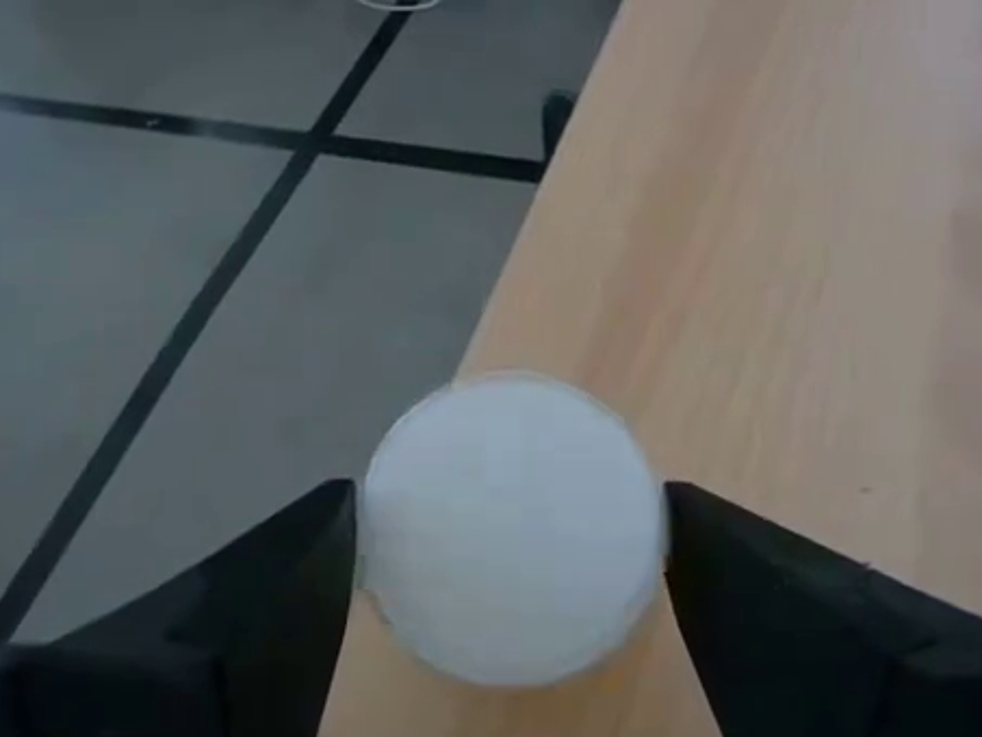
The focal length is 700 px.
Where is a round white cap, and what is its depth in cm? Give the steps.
Pixel: (510, 497)
Edges: (511, 373), (511, 683)
Apparent size = 683 - 373 = 310 px
Physical size ~ 4.1 cm
Distance = focal length * physical size / apparent size = 700 * 4.1 / 310 = 9.3 cm
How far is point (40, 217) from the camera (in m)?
1.903
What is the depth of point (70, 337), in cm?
165.1
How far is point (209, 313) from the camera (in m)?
1.605
